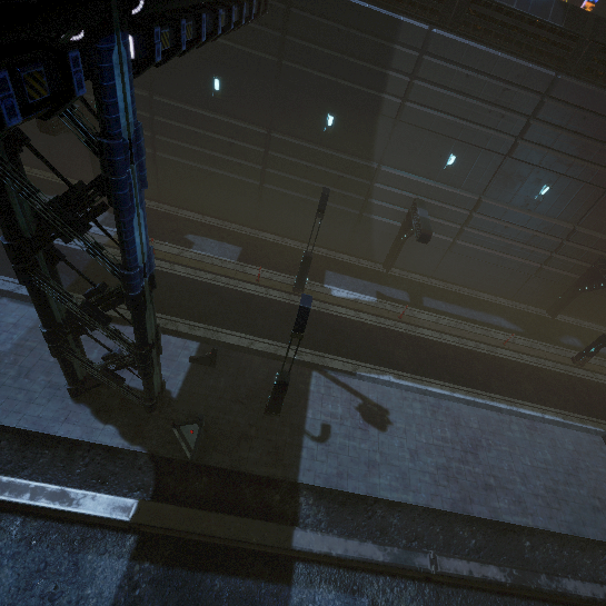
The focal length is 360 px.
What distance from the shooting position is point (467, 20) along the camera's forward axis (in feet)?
49.9

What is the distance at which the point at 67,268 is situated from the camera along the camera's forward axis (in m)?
17.2

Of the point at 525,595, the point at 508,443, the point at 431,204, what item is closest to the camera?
the point at 525,595

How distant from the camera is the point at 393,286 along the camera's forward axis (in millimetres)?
21934

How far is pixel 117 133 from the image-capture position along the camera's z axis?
21.7 ft

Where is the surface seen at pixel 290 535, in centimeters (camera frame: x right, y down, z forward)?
(-38, 769, 1146)

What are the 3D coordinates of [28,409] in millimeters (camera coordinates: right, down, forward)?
(-9178, 3618, 12343)

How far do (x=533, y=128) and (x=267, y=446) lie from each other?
1889 cm

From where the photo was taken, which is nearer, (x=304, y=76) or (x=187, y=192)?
(x=304, y=76)

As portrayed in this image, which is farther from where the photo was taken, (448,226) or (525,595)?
(448,226)

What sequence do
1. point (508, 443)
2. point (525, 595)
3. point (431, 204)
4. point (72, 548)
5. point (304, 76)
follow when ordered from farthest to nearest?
point (431, 204) → point (304, 76) → point (508, 443) → point (525, 595) → point (72, 548)

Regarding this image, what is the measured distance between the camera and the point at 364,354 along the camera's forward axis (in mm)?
17381

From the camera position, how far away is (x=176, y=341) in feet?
51.0

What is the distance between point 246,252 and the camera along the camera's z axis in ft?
68.9

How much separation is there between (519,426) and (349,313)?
32.7ft

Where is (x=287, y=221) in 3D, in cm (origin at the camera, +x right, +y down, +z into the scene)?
(-90, -497, 2236)

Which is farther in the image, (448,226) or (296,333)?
(448,226)

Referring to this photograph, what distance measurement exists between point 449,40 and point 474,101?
2817 millimetres

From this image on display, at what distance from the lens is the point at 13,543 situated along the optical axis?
10.6m

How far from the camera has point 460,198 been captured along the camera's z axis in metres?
19.6

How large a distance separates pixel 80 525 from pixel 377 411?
11134mm

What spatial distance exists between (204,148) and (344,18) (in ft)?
30.2

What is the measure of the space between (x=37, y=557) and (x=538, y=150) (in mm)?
25604
